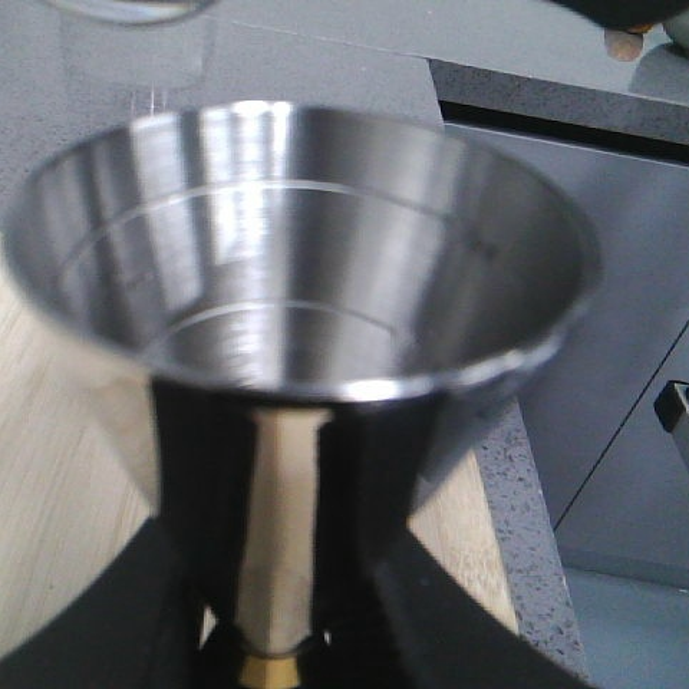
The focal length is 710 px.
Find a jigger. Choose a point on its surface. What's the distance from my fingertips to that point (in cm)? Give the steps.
Where the fingertips would meet: at (272, 516), depth ≈ 11.6 cm
Jigger: at (292, 300), depth ≈ 8.5 cm
Ahead = object depth − fingertip depth = 8.5 − 11.6 = -3.1 cm
Right of the fingertips ≈ 0.2 cm
Down from the fingertips ≈ -3.5 cm
Distance = √(ahead² + right² + down²) = √((-3.1)² + 0.2² + (-3.5)²) = 4.7 cm
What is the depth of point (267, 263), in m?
0.083
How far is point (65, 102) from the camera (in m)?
0.496
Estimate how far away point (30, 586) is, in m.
0.197
